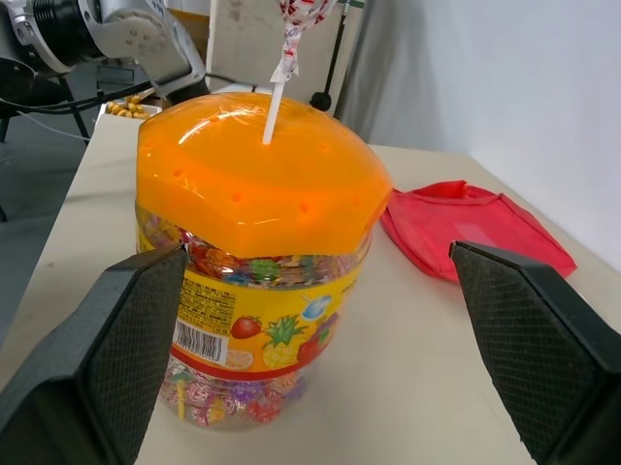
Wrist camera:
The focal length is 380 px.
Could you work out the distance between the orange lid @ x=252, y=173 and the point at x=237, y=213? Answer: 1.9 cm.
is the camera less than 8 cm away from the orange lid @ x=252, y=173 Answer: No.
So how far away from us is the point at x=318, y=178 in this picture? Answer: 17.0 cm.
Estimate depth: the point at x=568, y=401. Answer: 6.0 cm.
